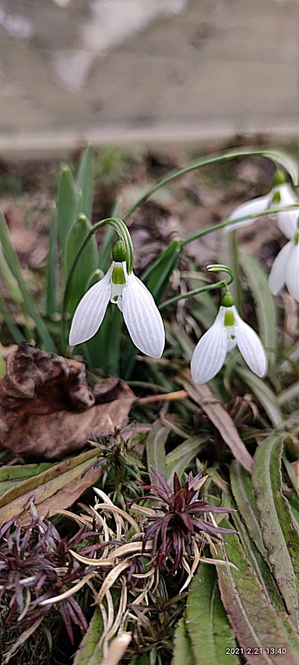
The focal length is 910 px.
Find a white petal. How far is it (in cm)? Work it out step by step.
Pixel: (142, 318)
Edges: (129, 274), (155, 357)
Size in pixels = √((155 - 129)² + (357 - 274)²) = 87 px
Physical size ≈ 2.3 cm
Distance = focal length × physical size / size in pixels = 910 × 2.3 / 87 = 24.1 cm
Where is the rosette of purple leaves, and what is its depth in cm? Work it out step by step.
Pixel: (178, 520)
Edges: (173, 572), (190, 473)
Size in pixels = √((190 - 173)² + (572 - 473)²) = 100 px
Physical size ≈ 2.5 cm
Distance = focal length × physical size / size in pixels = 910 × 2.5 / 100 = 22.8 cm
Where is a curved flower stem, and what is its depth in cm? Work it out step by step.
Pixel: (92, 232)
Edges: (62, 338), (122, 220)
Size in pixels = √((122 - 62)² + (338 - 220)²) = 132 px
Physical size ≈ 3.4 cm
Distance = focal length × physical size / size in pixels = 910 × 3.4 / 132 = 23.4 cm
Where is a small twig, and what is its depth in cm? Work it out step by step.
Pixel: (163, 397)
Edges: (135, 402), (187, 394)
Size in pixels = √((187 - 135)² + (402 - 394)²) = 53 px
Physical size ≈ 1.7 cm
Distance = focal length × physical size / size in pixels = 910 × 1.7 / 53 = 29.2 cm
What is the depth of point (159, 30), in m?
0.446
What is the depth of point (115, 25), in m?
0.441
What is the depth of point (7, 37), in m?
0.434
